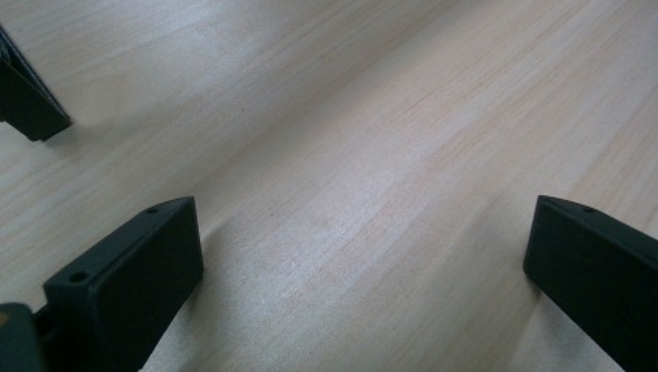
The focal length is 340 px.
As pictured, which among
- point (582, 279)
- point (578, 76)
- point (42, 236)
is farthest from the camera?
point (578, 76)

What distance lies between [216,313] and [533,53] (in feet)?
0.662

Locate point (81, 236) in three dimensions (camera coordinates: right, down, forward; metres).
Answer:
(-0.098, 0.020, 0.132)

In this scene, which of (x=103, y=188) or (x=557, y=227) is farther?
(x=103, y=188)

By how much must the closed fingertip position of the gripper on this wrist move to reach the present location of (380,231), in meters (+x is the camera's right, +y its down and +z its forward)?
(0.011, 0.011, 0.023)

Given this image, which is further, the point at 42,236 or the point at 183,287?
the point at 42,236

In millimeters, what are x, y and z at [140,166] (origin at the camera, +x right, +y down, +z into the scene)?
(-82, -9, 146)

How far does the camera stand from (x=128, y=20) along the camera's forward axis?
186 millimetres

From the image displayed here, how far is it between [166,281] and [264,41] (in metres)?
0.145

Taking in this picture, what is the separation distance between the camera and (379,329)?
12.1 cm

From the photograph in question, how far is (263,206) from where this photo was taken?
140 millimetres

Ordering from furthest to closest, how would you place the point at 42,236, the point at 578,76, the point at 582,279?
the point at 578,76 > the point at 42,236 > the point at 582,279

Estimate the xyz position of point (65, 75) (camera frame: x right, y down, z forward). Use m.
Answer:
(-0.132, -0.056, 0.168)

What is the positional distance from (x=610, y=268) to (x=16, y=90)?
0.199 meters

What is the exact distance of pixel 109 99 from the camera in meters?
0.162

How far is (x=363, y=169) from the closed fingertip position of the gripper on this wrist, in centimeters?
3.8

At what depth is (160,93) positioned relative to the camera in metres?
0.164

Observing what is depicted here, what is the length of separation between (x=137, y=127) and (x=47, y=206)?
1.89 inches

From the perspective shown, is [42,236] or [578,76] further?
[578,76]

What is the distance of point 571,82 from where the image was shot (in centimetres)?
17.3

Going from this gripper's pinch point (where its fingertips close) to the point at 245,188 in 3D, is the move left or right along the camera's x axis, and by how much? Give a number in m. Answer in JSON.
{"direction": "left", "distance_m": 0.045}

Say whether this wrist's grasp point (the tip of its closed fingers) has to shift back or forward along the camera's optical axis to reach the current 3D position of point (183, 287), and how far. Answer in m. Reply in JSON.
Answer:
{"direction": "back", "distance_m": 0.028}

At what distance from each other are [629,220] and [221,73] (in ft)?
0.644

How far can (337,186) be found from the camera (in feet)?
0.474

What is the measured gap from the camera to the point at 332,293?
12.5cm

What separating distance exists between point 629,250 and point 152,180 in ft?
0.515

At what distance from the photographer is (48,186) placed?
14.1 cm
